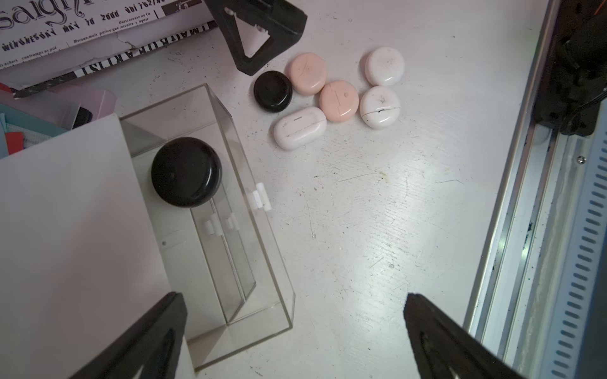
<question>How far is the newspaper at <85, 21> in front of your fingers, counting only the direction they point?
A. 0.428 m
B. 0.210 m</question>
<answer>B</answer>
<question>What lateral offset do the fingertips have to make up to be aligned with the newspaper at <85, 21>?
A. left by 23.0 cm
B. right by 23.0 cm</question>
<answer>A</answer>
